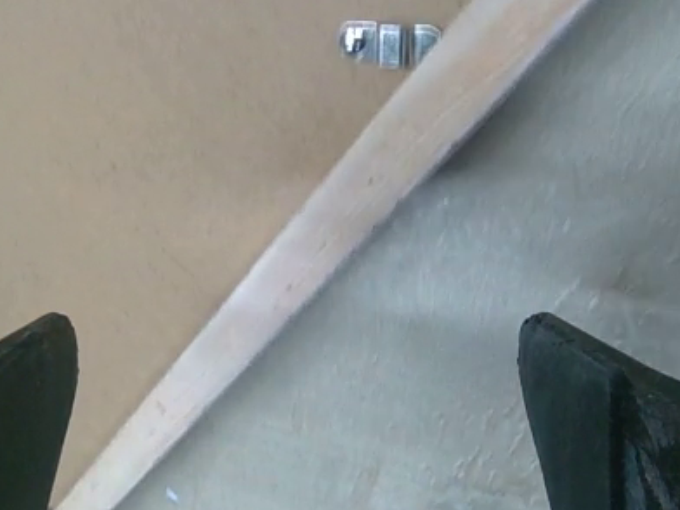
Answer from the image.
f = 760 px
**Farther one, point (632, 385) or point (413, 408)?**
point (413, 408)

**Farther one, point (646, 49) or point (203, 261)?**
point (203, 261)

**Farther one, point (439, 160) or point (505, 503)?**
point (505, 503)

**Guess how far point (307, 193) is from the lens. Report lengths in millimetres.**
185 mm

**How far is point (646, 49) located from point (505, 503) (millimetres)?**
116 mm

